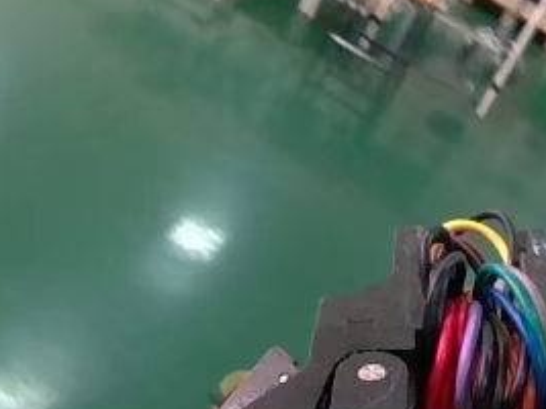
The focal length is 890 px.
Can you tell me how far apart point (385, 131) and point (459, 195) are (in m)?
0.414

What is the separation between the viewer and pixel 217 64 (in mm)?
3413

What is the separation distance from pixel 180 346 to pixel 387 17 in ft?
9.887

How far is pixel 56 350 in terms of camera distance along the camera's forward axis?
6.208ft

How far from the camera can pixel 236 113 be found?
312.7 centimetres

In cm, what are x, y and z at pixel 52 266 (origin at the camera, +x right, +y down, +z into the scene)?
(-48.9, 14.4, 210.4)

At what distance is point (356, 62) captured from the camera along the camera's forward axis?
412.8 centimetres

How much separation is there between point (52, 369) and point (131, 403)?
0.557 feet

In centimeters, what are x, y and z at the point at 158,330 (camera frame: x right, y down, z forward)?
(-25.1, 28.6, 206.4)

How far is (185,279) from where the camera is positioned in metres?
2.262

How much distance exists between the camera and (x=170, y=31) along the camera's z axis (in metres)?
3.466

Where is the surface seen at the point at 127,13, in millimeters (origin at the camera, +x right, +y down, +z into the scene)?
(-516, -696, 3421)

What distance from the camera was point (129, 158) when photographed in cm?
260.8

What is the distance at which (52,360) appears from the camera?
1857mm

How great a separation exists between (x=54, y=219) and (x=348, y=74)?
1.991 metres

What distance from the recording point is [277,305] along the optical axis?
2.320m
